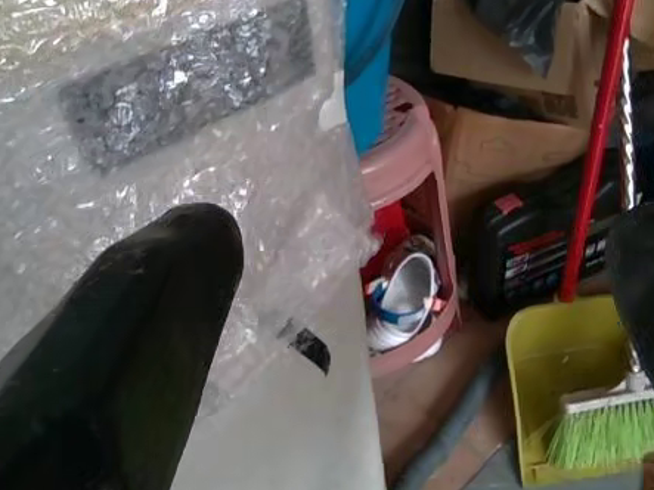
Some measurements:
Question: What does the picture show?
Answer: A cluttered storage area with a large white item covered in clear plastic wrap, a pink plastic stand, cardboard, a black case, and a broom with a yellow dustpan.

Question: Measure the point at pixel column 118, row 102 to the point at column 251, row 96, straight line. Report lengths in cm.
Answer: 7.6 centimeters.

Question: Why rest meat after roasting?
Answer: Resting helps the meat keep more of its juices when it is cut.

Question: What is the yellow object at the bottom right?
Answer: Dustpan

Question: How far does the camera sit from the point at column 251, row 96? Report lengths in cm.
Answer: 34.3 centimeters.

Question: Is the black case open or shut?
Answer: Shut

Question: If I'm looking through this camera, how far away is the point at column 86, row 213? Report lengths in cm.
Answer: 31.0 centimeters.

